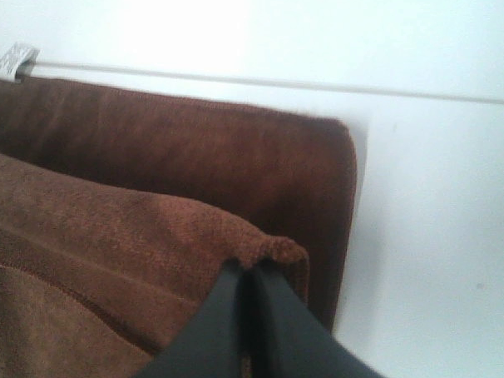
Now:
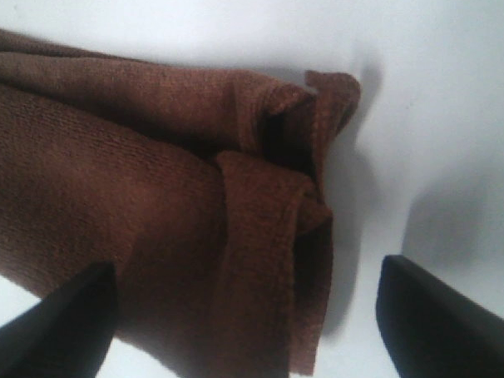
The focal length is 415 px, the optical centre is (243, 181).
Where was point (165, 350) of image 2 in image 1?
out of view
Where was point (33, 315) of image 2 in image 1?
on the gripper
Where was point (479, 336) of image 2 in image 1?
on the gripper
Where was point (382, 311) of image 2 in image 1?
on the gripper
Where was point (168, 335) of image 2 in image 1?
out of view
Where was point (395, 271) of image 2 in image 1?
on the gripper
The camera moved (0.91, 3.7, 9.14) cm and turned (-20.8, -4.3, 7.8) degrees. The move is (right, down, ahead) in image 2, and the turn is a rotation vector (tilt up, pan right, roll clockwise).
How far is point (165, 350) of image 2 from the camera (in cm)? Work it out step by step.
Same point in image 1: out of view, so can't triangulate
Estimated depth: about 11.5 cm
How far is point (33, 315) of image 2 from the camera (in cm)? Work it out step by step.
Same point in image 1: it moves with the camera, so can't triangulate
Estimated depth: about 8.8 cm
